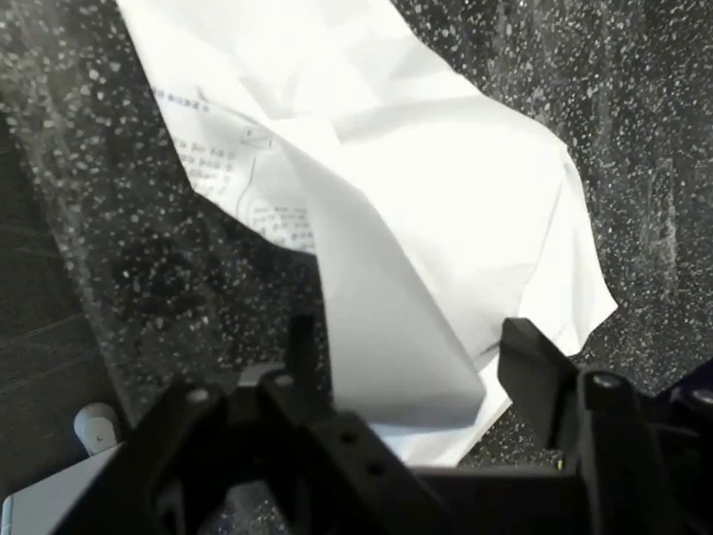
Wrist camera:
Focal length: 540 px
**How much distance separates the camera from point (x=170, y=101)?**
It's 16.1 cm away.

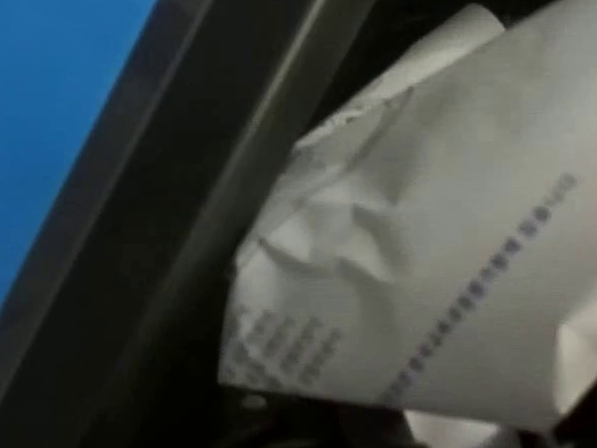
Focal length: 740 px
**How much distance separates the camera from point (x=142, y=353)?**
It's 11.1 cm away.

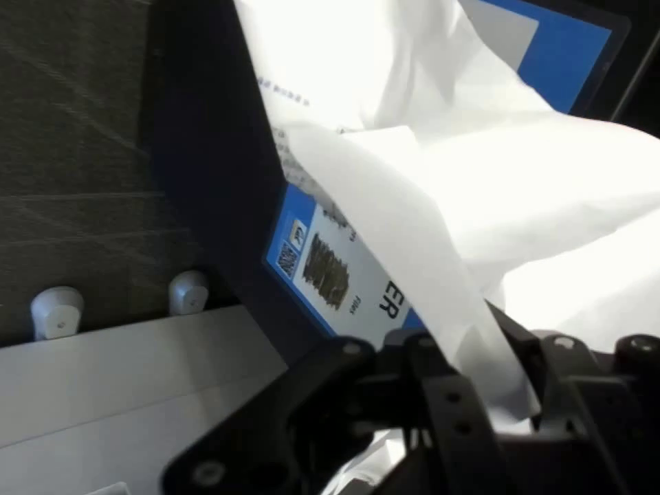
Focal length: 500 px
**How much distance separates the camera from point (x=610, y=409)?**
It's 8.8 cm away.

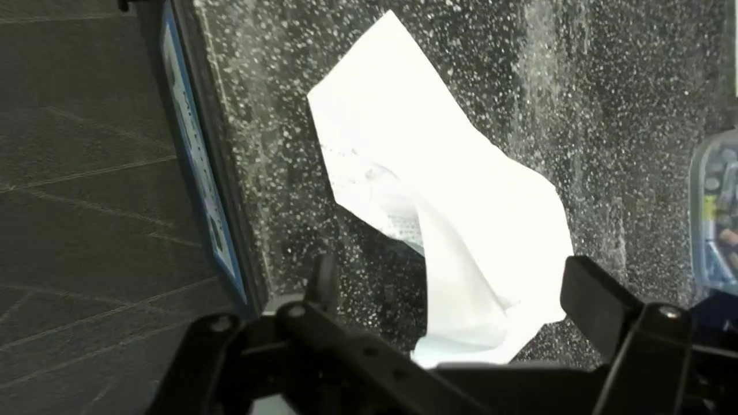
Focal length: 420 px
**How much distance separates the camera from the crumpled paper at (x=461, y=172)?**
It's 25.2 cm away.

